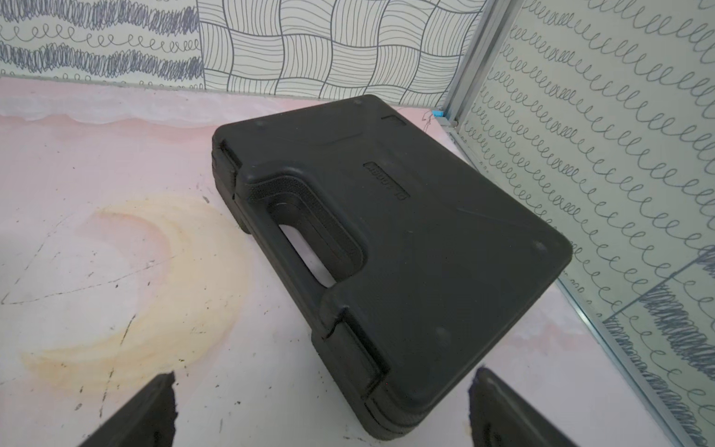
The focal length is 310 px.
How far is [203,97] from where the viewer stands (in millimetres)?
373

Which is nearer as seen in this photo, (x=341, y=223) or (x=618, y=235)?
(x=341, y=223)

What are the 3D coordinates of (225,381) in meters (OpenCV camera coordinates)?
(-0.081, 0.089, 0.184)

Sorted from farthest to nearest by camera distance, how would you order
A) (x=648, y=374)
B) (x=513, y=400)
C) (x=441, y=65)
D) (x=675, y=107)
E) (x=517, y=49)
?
(x=441, y=65), (x=517, y=49), (x=648, y=374), (x=675, y=107), (x=513, y=400)

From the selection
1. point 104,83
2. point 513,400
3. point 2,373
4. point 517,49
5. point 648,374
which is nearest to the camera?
point 513,400

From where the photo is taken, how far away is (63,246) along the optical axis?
0.206m

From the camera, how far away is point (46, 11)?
1.009 feet

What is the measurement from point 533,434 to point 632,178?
35.1cm

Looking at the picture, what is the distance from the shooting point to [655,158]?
0.318 meters

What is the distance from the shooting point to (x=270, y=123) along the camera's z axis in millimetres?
256

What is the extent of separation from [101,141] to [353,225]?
27.8 centimetres

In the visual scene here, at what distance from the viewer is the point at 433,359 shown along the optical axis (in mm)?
160

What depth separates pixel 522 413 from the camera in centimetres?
8.2

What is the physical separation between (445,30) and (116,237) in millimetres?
492

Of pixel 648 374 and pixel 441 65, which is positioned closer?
pixel 648 374

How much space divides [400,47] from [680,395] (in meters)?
0.463

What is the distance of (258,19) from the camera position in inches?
15.09

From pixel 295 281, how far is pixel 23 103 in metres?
0.367

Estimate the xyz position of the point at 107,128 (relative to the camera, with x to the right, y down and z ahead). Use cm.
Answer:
(-26.6, -9.5, 29.6)

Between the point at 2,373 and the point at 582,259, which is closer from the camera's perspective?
the point at 2,373

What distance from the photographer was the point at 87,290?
0.192m

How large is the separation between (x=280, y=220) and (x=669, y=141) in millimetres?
345

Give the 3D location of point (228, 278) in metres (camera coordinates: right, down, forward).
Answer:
(-0.099, 0.039, 0.227)
